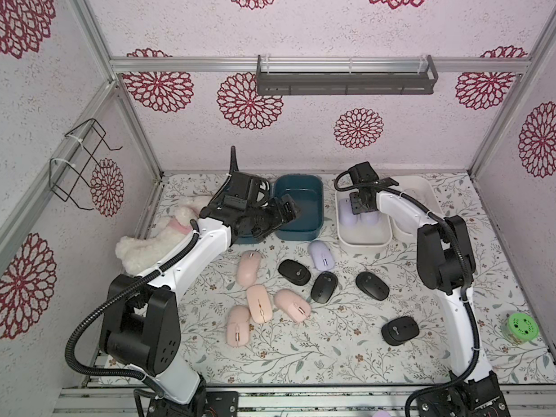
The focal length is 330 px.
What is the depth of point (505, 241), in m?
1.101
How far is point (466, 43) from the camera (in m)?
0.924
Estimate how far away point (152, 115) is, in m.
1.089
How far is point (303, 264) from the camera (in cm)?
98.6
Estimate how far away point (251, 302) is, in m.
0.905
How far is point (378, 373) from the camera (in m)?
0.808
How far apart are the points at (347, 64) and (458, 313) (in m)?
0.694
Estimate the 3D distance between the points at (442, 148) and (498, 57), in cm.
34.7
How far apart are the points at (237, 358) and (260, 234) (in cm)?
31.8
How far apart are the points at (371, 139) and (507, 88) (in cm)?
43.4
